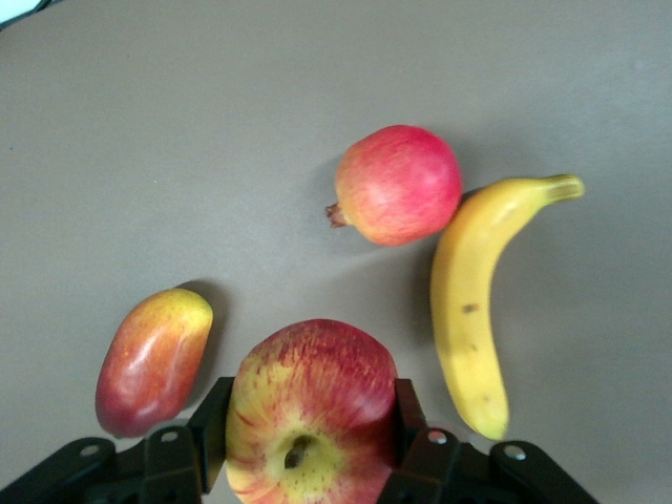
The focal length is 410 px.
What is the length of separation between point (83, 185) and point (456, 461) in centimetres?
33.5

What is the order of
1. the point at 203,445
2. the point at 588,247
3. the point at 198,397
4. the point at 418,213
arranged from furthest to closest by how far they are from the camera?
the point at 198,397, the point at 588,247, the point at 418,213, the point at 203,445

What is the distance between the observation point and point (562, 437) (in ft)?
1.017

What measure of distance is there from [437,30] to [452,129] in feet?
0.225

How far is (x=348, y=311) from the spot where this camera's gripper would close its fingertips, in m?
0.151

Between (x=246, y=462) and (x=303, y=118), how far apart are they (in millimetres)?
236

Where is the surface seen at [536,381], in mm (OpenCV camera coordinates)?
(149, 95, 307)

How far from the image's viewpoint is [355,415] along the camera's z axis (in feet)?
0.426

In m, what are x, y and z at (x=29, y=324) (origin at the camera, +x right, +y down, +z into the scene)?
(-0.259, 0.057, 0.338)

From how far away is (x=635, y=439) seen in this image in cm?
30.5

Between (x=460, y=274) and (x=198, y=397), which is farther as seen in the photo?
(x=198, y=397)

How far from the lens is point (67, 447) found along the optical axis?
0.106 m

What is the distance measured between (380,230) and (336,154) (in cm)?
8.7

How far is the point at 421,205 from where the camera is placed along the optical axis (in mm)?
230

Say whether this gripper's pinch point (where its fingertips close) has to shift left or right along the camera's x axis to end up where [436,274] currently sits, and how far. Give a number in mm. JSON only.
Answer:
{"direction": "right", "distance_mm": 77}

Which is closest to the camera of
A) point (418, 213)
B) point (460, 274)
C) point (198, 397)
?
point (418, 213)

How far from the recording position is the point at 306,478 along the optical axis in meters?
0.133

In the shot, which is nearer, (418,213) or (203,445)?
(203,445)

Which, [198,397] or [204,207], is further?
[198,397]

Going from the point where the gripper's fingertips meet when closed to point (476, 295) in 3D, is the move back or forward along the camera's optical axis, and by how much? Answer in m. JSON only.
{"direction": "forward", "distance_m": 0.101}

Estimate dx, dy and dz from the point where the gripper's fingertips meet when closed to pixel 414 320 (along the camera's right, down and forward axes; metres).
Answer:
(0.067, -0.013, 0.145)

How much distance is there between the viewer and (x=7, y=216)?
1.076 ft

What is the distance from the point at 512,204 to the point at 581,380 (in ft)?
0.496

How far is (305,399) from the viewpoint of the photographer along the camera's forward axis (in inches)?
5.13

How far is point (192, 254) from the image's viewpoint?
0.318 meters

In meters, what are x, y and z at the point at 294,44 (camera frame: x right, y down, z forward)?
(-0.032, -0.153, 0.292)

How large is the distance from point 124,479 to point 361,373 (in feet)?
0.243
